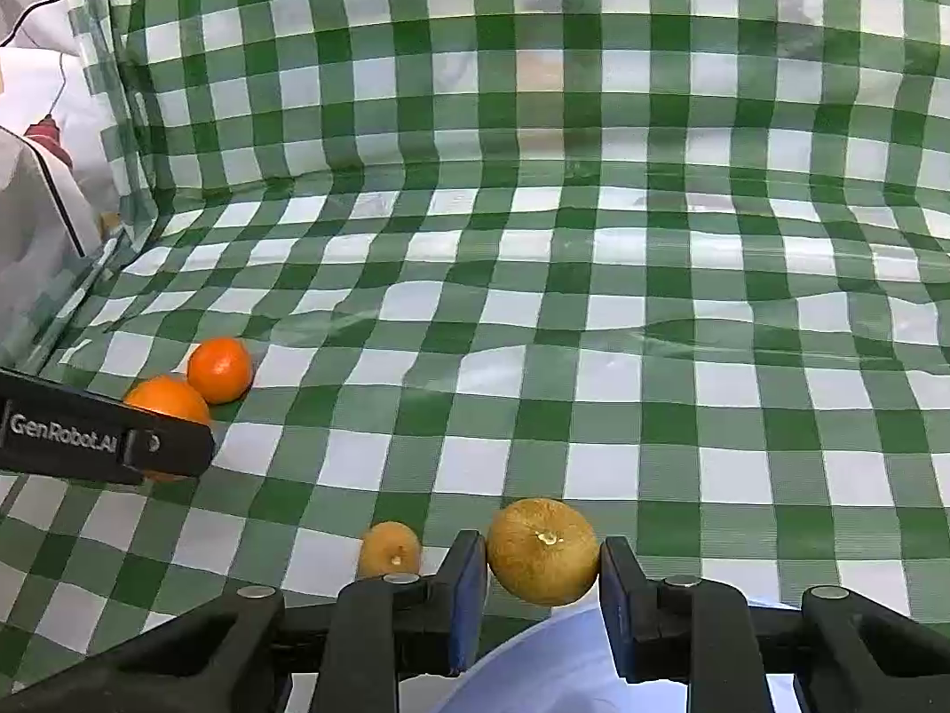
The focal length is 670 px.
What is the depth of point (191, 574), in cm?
27.6
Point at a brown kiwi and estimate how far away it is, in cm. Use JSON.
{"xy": [544, 550], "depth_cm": 13.7}
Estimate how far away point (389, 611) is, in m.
0.087
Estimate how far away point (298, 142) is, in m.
0.475
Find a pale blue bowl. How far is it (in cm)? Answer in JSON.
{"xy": [550, 677], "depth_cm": 23.0}
